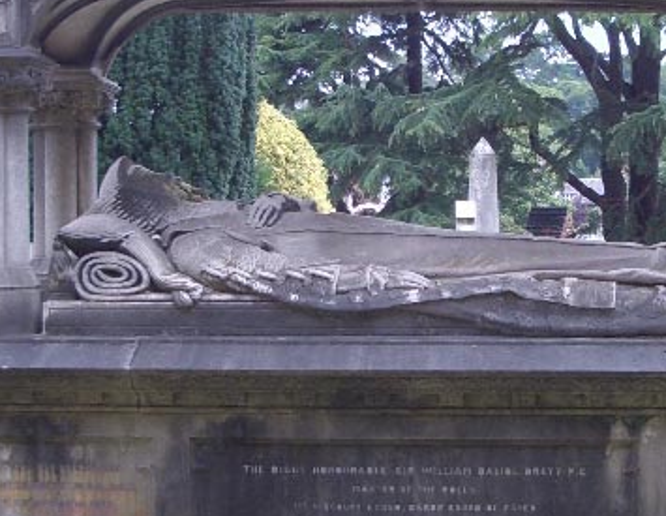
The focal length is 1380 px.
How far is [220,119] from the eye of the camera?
14323mm

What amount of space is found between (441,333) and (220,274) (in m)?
1.09

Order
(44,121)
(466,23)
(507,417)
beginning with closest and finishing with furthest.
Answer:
(507,417)
(44,121)
(466,23)

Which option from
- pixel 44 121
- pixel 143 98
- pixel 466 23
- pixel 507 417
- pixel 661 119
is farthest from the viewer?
pixel 466 23

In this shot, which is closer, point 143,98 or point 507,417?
point 507,417

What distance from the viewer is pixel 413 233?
6.96m

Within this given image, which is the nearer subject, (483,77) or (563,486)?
(563,486)

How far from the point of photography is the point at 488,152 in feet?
53.4

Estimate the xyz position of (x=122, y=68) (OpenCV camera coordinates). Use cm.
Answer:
(-211, -190, 1404)

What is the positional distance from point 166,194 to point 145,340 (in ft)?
3.91

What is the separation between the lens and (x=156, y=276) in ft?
21.8

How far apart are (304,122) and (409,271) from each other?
55.2 feet

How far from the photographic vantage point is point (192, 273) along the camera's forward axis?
22.0ft

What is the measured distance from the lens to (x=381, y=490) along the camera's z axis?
249 inches

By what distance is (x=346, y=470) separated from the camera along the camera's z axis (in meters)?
6.34

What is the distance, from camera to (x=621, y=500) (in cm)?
622

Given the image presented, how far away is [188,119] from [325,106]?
8.94 metres

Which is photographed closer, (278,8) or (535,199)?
(278,8)

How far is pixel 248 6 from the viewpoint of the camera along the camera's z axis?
803 cm

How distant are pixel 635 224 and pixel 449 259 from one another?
14.6 m

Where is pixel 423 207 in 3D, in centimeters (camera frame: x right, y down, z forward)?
(143, -80, 2183)

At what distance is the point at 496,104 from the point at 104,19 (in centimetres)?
1335

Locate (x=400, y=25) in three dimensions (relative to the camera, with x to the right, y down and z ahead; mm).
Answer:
(1163, -3996, 23765)
